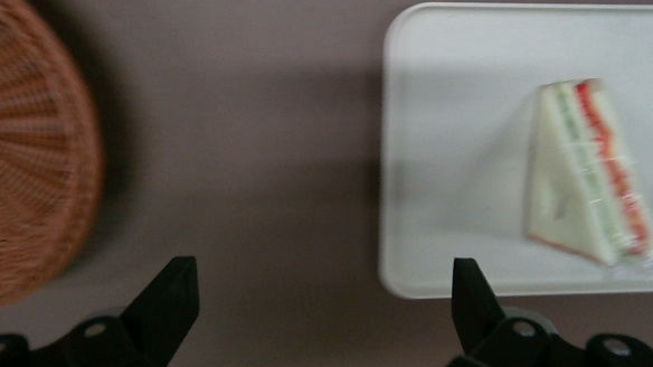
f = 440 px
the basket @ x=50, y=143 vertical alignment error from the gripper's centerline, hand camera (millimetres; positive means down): -7
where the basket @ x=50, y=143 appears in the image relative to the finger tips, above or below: above
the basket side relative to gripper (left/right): left
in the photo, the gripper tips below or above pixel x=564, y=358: above
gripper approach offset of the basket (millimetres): 184
